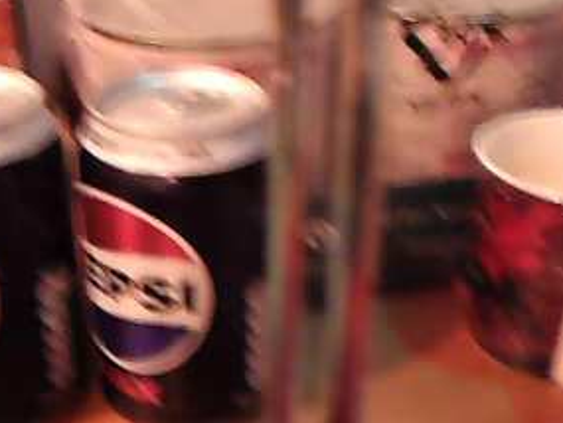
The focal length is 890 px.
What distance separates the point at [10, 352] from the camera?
Its depth is about 28.8 cm.

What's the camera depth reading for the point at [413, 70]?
Its depth is about 35.4 cm.

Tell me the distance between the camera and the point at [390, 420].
Close to 31.7 cm.

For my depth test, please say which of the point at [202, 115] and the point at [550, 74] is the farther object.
The point at [550, 74] is farther.

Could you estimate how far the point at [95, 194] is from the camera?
About 26.6 cm.

